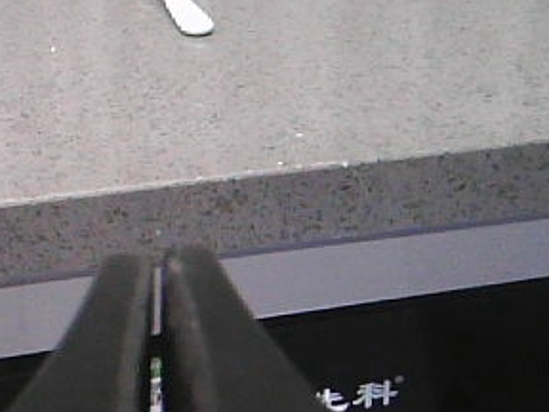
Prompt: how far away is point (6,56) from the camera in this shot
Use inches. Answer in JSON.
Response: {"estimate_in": 22.0}

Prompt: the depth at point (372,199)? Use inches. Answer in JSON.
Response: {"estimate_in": 17.7}

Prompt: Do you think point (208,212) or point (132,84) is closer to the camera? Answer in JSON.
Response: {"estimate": "point (208,212)"}

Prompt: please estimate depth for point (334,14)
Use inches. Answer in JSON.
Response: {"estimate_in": 24.7}

